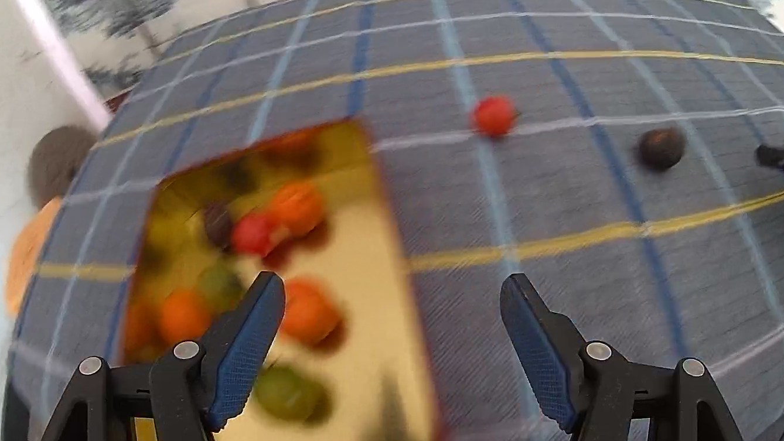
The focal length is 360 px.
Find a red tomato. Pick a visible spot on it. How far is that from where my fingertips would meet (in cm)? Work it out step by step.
Where the fingertips would meet: at (389, 274), depth ≈ 13.1 cm
Red tomato: at (494, 113), depth ≈ 26.6 cm
Forward = object depth - fingertip depth = 26.6 - 13.1 = 13.5 cm
Right of the fingertips ≈ 8.1 cm
Down from the fingertips ≈ -8.7 cm
Distance = sqrt(forward^2 + right^2 + down^2) = sqrt(13.5^2 + 8.1^2 + (-8.7)^2) = 18.0 cm
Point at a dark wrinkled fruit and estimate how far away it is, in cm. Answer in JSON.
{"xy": [660, 145], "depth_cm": 21.5}
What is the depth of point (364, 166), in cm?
28.2
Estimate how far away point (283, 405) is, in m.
0.15
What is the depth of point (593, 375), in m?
0.06
